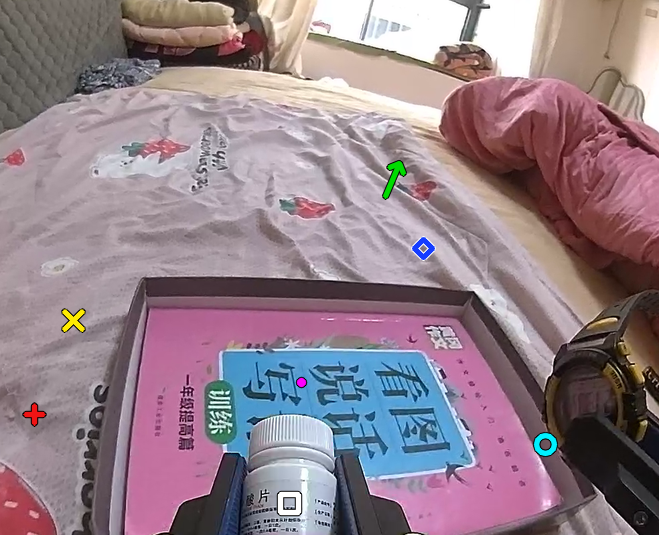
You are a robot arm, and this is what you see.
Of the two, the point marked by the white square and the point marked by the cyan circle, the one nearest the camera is the point marked by the white square.
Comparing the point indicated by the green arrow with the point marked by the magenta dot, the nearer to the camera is the point marked by the magenta dot.
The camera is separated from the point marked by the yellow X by 28.0 cm.
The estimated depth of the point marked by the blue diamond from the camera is 50.2 cm.
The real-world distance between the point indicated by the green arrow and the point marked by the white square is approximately 73.9 cm.
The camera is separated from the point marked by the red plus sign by 20.7 cm.
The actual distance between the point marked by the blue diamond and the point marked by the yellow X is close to 39.1 cm.
